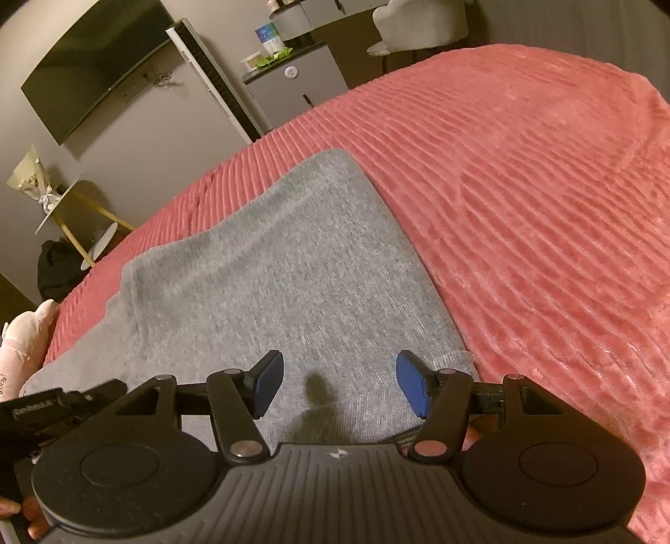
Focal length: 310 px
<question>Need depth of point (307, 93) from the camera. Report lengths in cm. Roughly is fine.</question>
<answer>127 cm.</answer>
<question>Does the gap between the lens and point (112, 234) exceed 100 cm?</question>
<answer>Yes.</answer>
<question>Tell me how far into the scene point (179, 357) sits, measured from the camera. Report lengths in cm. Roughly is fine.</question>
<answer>27 cm.</answer>
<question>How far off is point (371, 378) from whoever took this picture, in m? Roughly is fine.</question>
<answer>0.18 m.</answer>
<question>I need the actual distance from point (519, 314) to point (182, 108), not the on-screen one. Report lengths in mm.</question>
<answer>1994 mm.</answer>
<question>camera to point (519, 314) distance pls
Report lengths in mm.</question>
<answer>180 mm.</answer>
